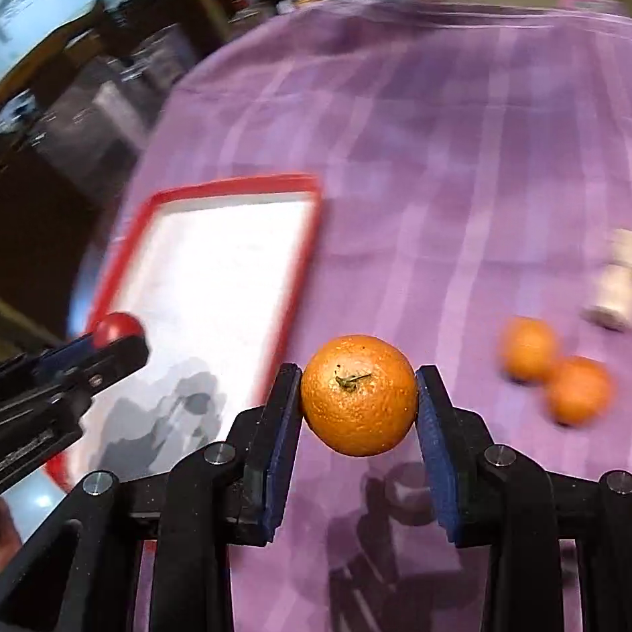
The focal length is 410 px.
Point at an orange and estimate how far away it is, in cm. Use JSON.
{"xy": [358, 385], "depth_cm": 10.8}
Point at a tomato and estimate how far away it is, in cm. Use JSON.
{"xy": [116, 325], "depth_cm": 19.6}
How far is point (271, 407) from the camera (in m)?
0.097
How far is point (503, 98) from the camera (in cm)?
34.7
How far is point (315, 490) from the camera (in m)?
0.217
